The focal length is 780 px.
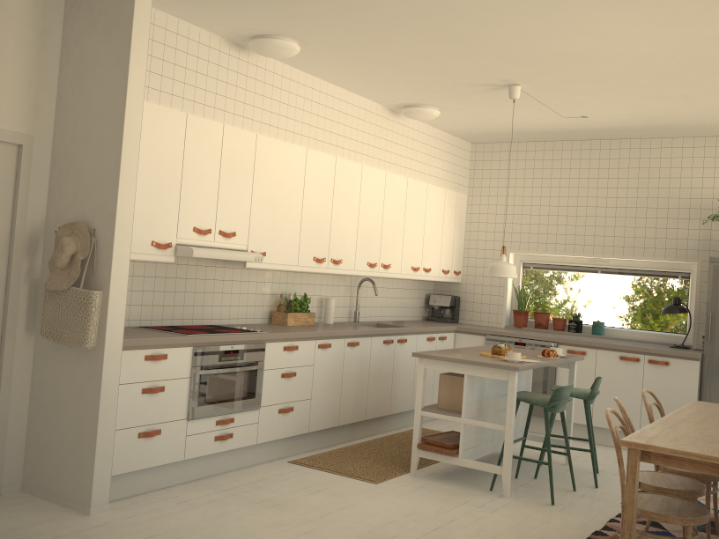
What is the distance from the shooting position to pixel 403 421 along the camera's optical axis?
7239 millimetres

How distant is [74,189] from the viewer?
439 cm

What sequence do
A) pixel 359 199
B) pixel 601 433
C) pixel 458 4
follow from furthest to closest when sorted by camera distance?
pixel 601 433 > pixel 359 199 > pixel 458 4

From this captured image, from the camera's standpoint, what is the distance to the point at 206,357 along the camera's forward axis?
4905mm

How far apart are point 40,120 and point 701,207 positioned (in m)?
5.73

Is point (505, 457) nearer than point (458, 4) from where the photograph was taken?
No

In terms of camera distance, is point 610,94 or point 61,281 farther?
point 610,94

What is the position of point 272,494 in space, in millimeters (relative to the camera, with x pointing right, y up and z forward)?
(-532, -1379, 4834)

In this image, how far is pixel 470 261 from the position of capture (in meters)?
8.47

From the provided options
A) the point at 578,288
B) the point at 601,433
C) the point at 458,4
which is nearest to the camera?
the point at 458,4

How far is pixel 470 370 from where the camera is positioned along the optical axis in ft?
17.5

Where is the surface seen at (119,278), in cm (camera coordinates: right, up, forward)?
(-130, -5, 424)

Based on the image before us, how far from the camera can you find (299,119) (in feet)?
19.5

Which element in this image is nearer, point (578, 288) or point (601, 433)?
point (601, 433)

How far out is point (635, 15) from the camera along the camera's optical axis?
4198 mm

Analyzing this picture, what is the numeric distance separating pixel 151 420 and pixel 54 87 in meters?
2.02

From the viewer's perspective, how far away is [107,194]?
13.9ft

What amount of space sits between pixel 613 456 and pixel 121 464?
4219mm

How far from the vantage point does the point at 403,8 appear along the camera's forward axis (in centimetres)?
436

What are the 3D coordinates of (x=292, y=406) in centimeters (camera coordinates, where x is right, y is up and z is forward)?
(-48, -100, 571)

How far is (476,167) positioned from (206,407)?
4.63 m

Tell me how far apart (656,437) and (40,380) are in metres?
3.30

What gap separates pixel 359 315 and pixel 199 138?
274 centimetres
